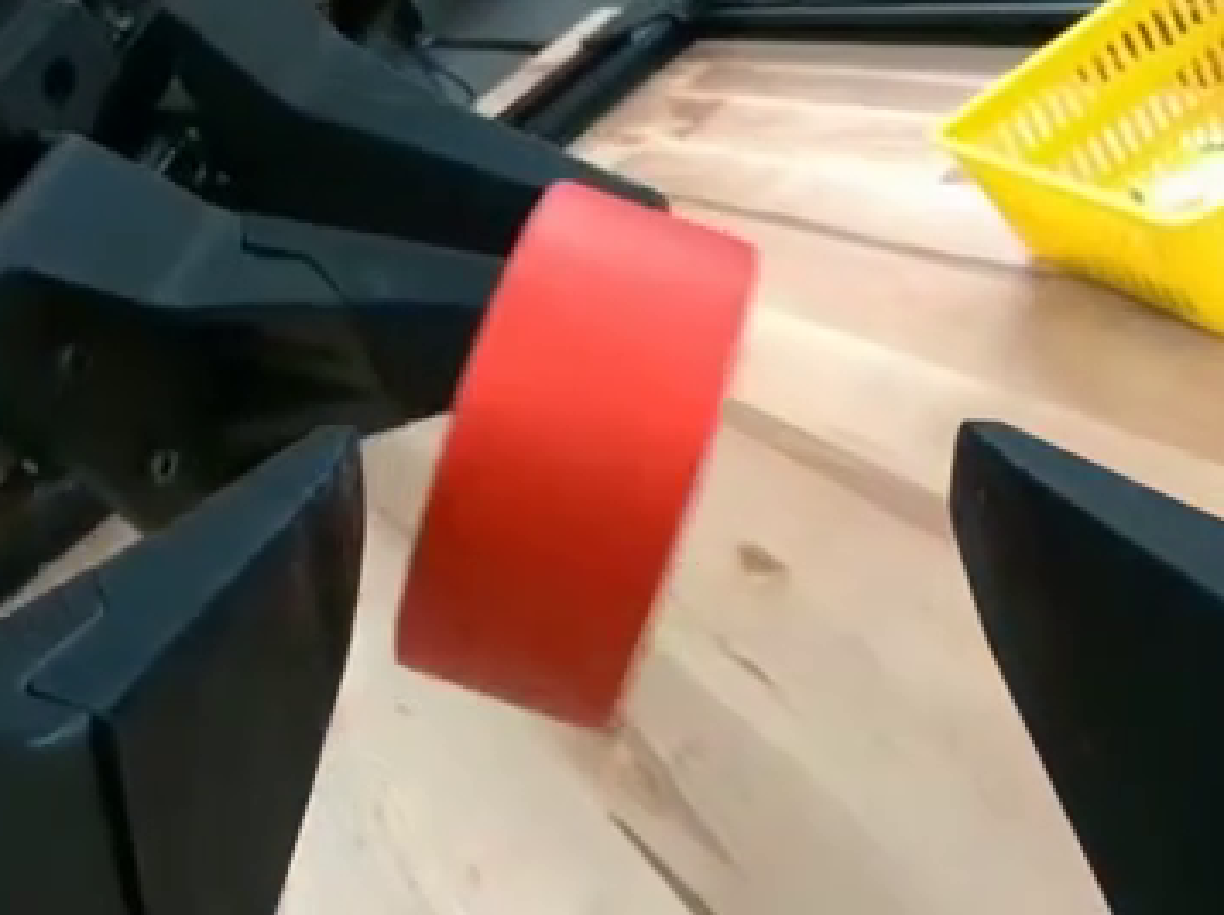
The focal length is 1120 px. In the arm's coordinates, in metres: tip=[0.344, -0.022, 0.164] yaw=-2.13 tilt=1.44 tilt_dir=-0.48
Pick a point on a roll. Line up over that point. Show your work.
Roll: at (584, 440)
Where the gripper would land: (691, 490)
Error right in the image ≈ -0.003 m
Error up in the image ≈ -0.007 m, after correcting for the viewing angle (in raw pixels, the point is above the landing spot)
Image right, in the arm's axes = (cos(yaw), sin(yaw)) = (cos(-2.13), sin(-2.13)) = (-0.531, -0.848)
Image up, in the arm's axes = (-sin(yaw), cos(yaw)) = (0.848, -0.531)
Move = error right × image right + error up × image up = -0.003 × (-0.531, -0.848) + (-0.007) × (0.848, -0.531) = (-0.004, 0.006) m
Goal = tip + move = (0.344, -0.022) + (-0.004, 0.006) = (0.340, -0.016) m
Distance to move = √((-0.004)² + 0.006²) = 0.007 m
Lined up already (within 0.02 m)? 0.007 < 0.02, so yes
